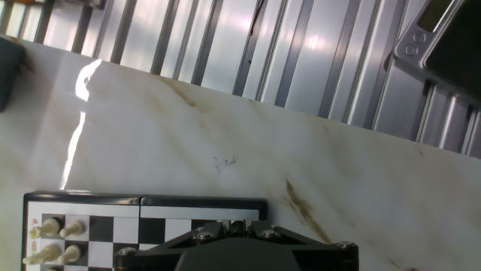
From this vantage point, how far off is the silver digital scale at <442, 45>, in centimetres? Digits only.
28
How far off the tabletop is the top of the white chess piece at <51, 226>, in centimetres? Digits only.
4
